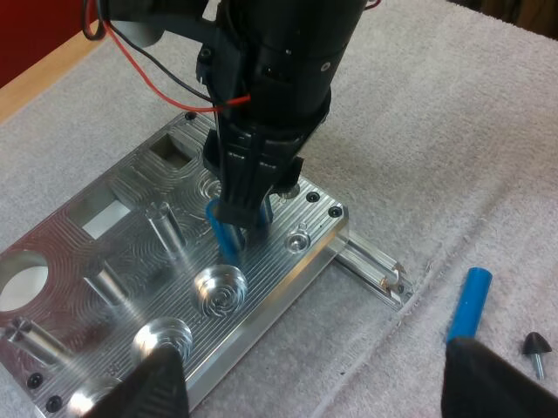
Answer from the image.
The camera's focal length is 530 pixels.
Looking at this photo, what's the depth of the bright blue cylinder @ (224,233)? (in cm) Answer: 36.5 cm.
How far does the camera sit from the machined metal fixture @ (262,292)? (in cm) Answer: 36.7 cm.
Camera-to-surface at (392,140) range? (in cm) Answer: 50.4 cm.
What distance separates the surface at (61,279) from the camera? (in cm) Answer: 38.6 cm.
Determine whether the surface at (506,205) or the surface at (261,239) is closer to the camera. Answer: The surface at (261,239).
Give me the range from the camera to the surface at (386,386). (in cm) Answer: 38.0 cm.
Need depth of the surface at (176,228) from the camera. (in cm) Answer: 37.9 cm.
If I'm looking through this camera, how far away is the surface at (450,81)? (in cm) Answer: 53.9 cm.
